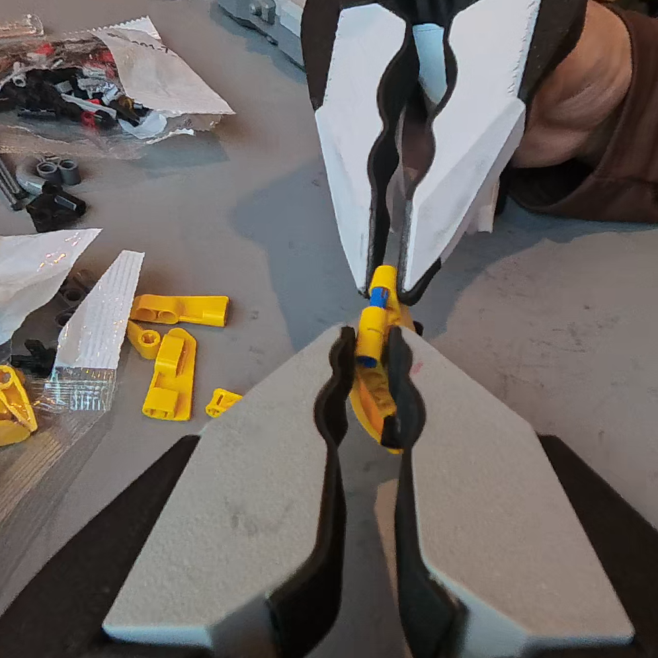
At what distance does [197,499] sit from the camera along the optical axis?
82mm

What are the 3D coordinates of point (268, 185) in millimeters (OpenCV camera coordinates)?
(-27, -66, 270)

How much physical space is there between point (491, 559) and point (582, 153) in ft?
0.84

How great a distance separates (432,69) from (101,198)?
147 millimetres

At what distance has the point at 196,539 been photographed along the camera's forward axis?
0.07m

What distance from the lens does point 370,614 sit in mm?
153

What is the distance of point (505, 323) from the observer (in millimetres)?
238

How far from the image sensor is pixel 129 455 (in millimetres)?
175

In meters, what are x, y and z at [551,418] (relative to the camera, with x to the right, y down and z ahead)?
(0.093, 0.038, 0.209)

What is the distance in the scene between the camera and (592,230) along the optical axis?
0.962 ft

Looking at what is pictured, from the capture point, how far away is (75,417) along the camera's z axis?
0.18 metres

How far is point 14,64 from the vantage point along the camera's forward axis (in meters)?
0.27

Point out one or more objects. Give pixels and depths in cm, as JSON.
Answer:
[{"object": "small yellow brick assembly", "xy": [373, 389], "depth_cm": 14.1}, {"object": "blue pin", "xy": [377, 297], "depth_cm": 14.7}, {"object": "grey table", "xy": [563, 368], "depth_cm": 22.7}]

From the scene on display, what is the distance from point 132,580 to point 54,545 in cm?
10.5
